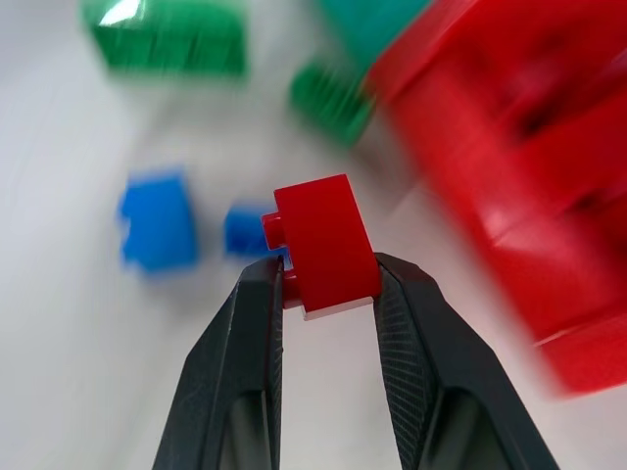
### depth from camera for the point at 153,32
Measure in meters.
Approx. 0.15 meters

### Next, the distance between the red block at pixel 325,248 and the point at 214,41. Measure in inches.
Approx. 4 inches

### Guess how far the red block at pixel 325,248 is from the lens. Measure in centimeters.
Approx. 9 centimeters

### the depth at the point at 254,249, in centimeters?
Approx. 14 centimeters

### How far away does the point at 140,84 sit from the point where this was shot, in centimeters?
Approx. 18 centimeters

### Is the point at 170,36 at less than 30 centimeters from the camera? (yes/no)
Yes

